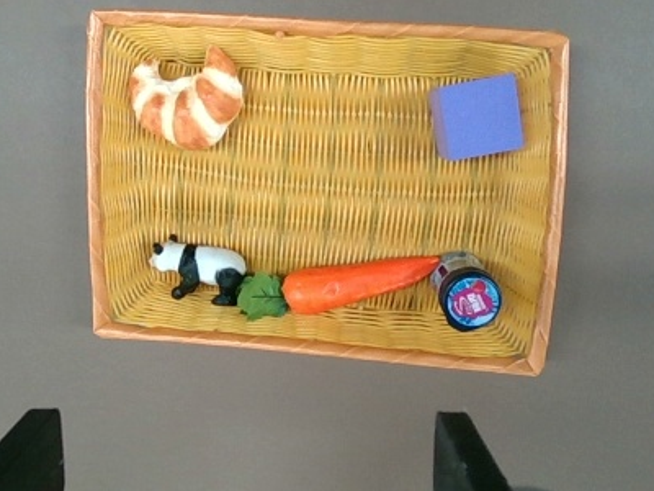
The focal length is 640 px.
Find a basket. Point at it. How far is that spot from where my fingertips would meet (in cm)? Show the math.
Where the fingertips would meet: pixel (248, 449), depth ~ 16.4 cm
Basket: pixel (327, 174), depth ~ 58.8 cm
Forward = object depth - fingertip depth = 58.8 - 16.4 = 42.4 cm
Right of the fingertips ~ 4.7 cm
Down from the fingertips ~ -9.5 cm
Distance = sqrt(forward**2 + right**2 + down**2) = sqrt(42.4**2 + 4.7**2 + (-9.5)**2) = 43.7 cm
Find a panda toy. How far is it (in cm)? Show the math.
Position in the image: (219, 267)
Edge pixels: (149, 260), (239, 283)
Size in pixels = sqrt((239 - 149)**2 + (283 - 260)**2) = 93 px
Physical size ~ 8.8 cm
Depth = focal length * physical size / size in pixels = 640 * 8.8 / 93 = 60.6 cm
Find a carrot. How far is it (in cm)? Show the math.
Position in the image: (321, 288)
Edge pixels: (284, 294), (423, 277)
Size in pixels = sqrt((423 - 284)**2 + (294 - 277)**2) = 140 px
Physical size ~ 12.6 cm
Depth = focal length * physical size / size in pixels = 640 * 12.6 / 140 = 57.6 cm
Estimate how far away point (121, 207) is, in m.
0.583
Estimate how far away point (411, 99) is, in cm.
57.3
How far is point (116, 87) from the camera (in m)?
0.563
